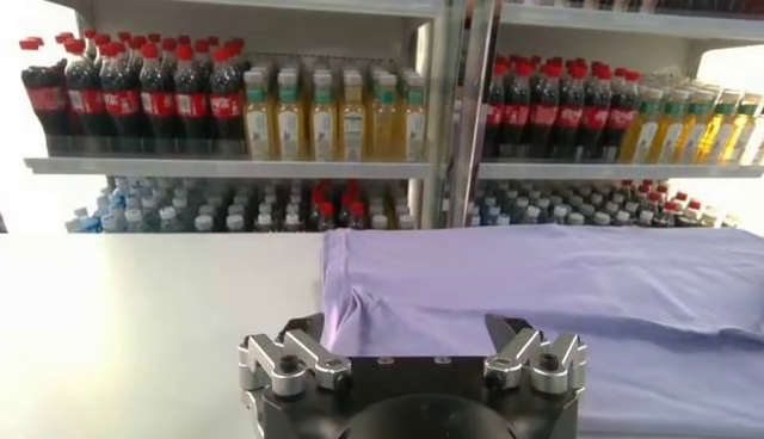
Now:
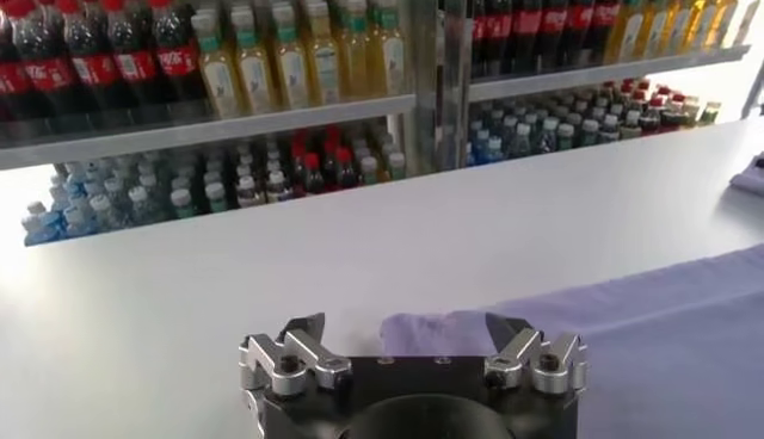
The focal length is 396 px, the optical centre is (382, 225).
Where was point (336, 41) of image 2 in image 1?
[365, 107]
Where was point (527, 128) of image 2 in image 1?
[537, 211]
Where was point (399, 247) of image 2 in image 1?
[348, 284]
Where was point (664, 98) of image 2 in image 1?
[681, 203]
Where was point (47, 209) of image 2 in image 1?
[89, 214]
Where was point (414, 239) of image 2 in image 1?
[364, 279]
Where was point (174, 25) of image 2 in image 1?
[229, 77]
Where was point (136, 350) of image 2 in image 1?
[103, 323]
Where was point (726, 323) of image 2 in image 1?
[609, 396]
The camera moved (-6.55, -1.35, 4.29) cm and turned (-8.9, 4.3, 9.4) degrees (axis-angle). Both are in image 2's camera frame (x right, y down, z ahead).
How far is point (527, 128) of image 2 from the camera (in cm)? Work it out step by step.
In image 1: (537, 211)
Lens distortion: small
With the camera's turn undone = (537, 211) rotated by (8.9, -4.3, -9.4) degrees = (497, 127)
Disparity in x = 497 - 527 = -30 px
Pixels from centre = 497 - 382 = 115 px
Depth = (focal length · move right - pixels from centre · move ahead) / disparity = (396 · (-6.55) - 115 · 4.29) / (-30) = (-2593.8 - 493.35) / (-30) = -3087.15 / (-30) = 102.9 cm
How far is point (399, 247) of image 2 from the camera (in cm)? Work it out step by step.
In image 1: (348, 284)
Lens distortion: small
With the camera's turn undone = (348, 284) rotated by (8.9, -4.3, -9.4) degrees = (324, 230)
Disparity in x = 324 - 399 = -75 px
Pixels from centre = 324 - 382 = -58 px
Depth = (focal length · move right - pixels from centre · move ahead) / disparity = (396 · (-6.55) - (-58) · 4.29) / (-75) = (-2593.8 - (-248.82)) / (-75) = -2344.98 / (-75) = 31.3 cm
